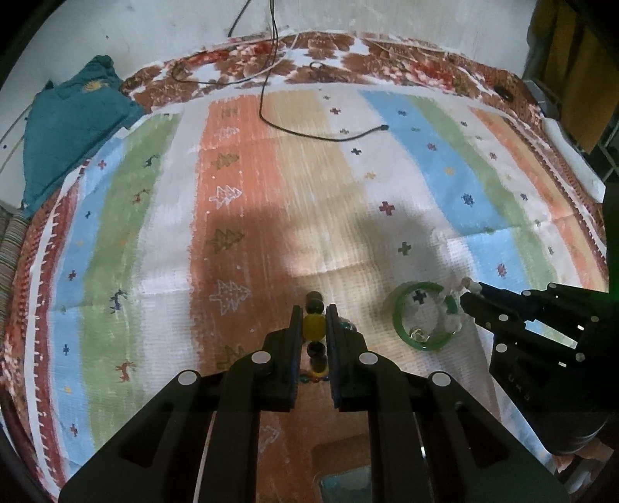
Prompt: What depth does the camera see the striped woven cloth seen at [387, 163] at? Not visible? Then just say n/a.
Response: Roughly 0.314 metres.

Prompt: What's the distance from my viewpoint to the point at [371, 141]?
Response: 0.336 metres from the camera.

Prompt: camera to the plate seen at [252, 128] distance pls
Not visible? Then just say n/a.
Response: n/a

Prompt: How far away does the point at [218, 94] sit from the point where this was shot?
Response: Maybe 0.401 metres.

